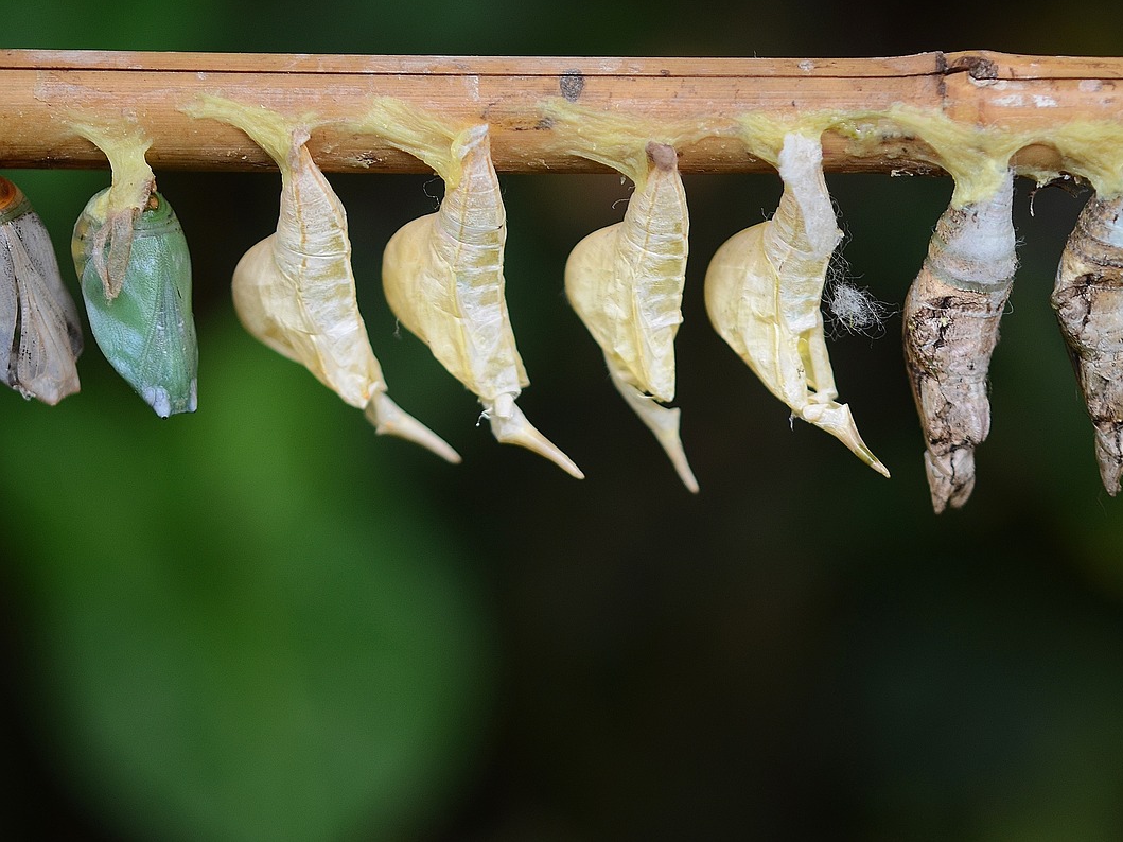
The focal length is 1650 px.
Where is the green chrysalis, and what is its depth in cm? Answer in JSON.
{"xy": [144, 303], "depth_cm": 18.8}
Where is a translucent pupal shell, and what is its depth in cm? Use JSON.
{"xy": [311, 280], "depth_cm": 18.5}
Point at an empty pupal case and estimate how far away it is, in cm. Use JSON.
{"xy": [459, 272], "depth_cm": 18.4}
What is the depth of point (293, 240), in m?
0.182
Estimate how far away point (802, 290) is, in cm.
18.5
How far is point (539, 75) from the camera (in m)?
0.177
